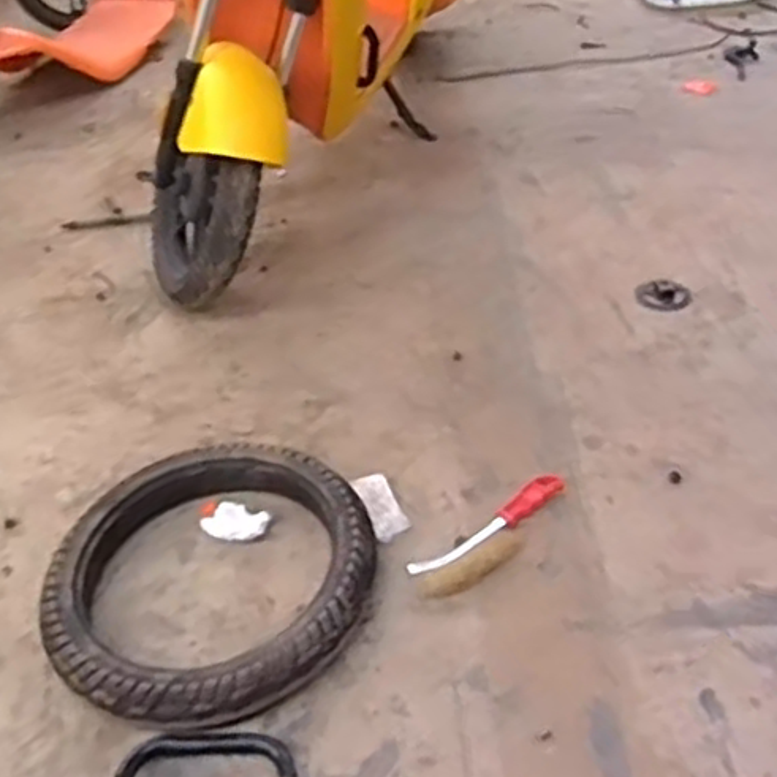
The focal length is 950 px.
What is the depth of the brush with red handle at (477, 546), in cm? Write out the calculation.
Edge pixels: (416, 579), (563, 479)
Actual size ~ 20.7 cm
Size in pixels = sqrt((563 - 416)**2 + (579 - 479)**2) = 178 px
Depth = focal length * actual size / size in pixels = 950 * 20.7 / 178 = 110.5 cm
